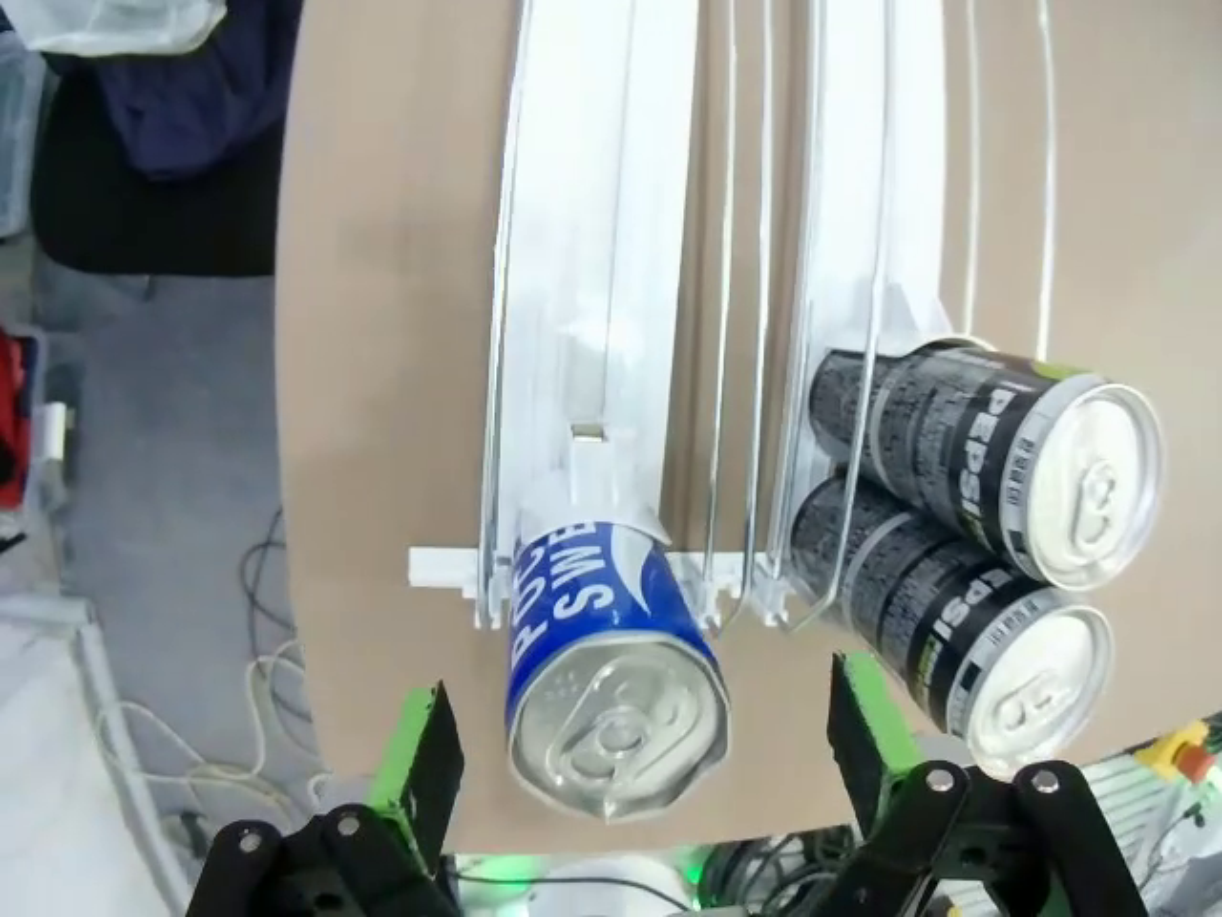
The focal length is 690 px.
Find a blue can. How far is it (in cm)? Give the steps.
Pixel: (617, 705)
Opposite edges: (510, 671), (718, 671)
Apparent size = 718 - 510 = 208 px
Physical size ≈ 4.6 cm
Distance from the camera = focal length · physical size / apparent size = 690 · 4.6 / 208 = 15.3 cm
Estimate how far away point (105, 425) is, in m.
1.078
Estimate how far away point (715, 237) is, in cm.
26.0
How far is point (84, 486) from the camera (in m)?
1.096
